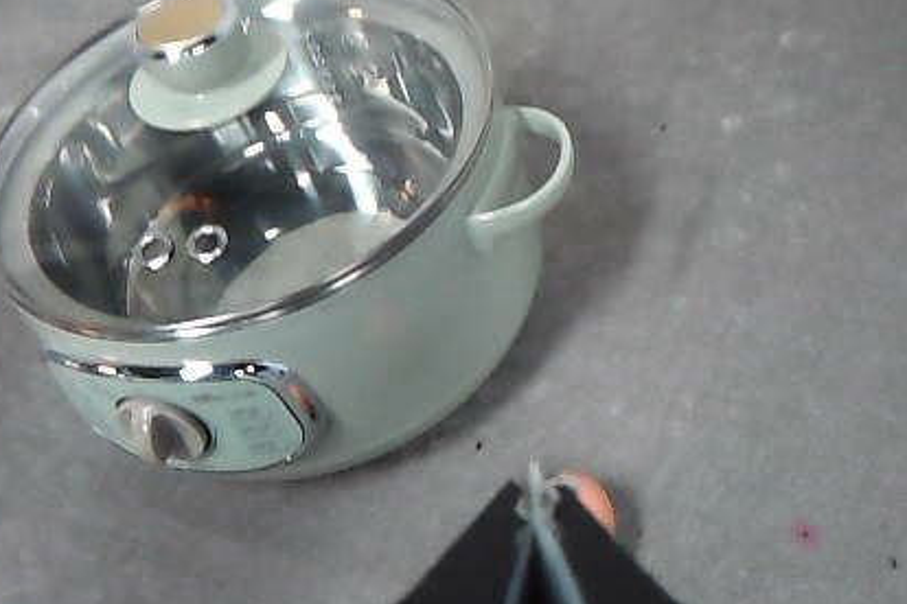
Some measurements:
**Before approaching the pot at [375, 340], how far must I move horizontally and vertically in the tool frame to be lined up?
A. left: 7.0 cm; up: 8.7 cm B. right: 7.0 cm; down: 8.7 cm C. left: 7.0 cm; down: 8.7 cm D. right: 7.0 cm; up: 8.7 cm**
C.

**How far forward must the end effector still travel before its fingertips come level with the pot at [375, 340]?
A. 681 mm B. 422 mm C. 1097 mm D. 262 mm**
D.

